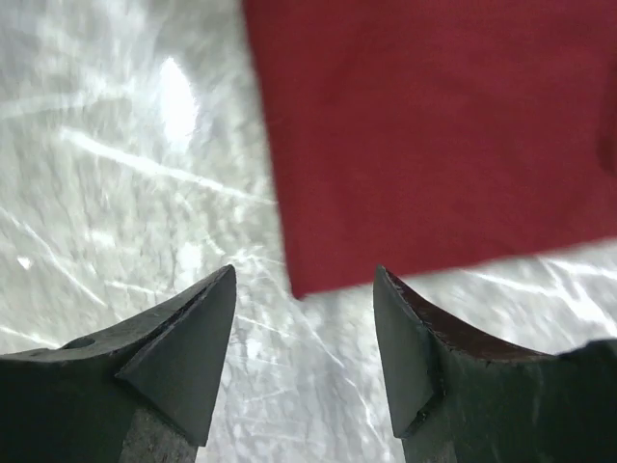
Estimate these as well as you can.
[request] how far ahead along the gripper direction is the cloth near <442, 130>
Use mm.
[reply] 108
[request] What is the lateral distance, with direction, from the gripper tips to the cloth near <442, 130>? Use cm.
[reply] 7.9 to the right
